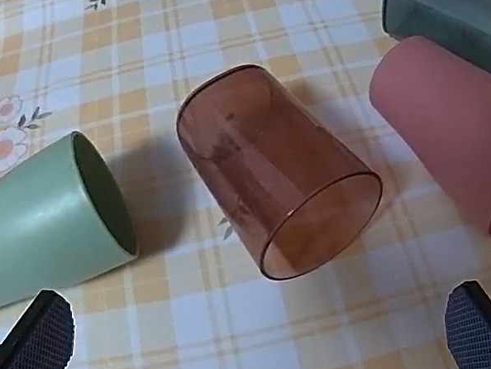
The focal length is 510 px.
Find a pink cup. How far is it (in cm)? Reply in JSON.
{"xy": [480, 136], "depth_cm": 22.3}
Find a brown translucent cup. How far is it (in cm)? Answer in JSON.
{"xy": [293, 189], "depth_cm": 21.0}
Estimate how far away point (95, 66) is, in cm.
36.2
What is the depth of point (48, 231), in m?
0.22
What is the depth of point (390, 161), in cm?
29.0
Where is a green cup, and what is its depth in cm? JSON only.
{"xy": [476, 13], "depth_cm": 27.7}
